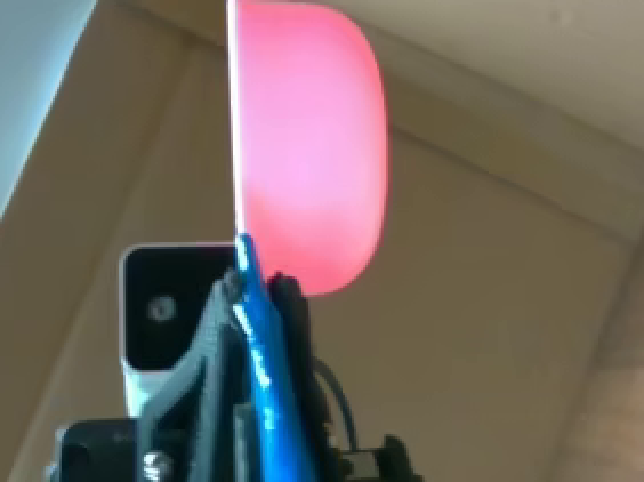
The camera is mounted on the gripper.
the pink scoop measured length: 63 millimetres
